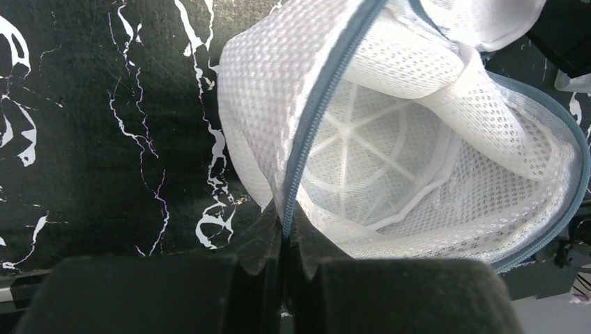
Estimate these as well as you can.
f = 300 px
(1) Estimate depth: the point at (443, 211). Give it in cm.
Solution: 19.7 cm.
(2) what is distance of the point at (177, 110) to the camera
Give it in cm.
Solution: 18.5 cm.
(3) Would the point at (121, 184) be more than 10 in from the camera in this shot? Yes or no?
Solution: No.
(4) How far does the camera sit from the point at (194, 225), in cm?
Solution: 21.1 cm.
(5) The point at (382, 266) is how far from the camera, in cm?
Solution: 3.3 cm.
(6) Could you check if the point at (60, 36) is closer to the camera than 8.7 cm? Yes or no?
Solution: No.
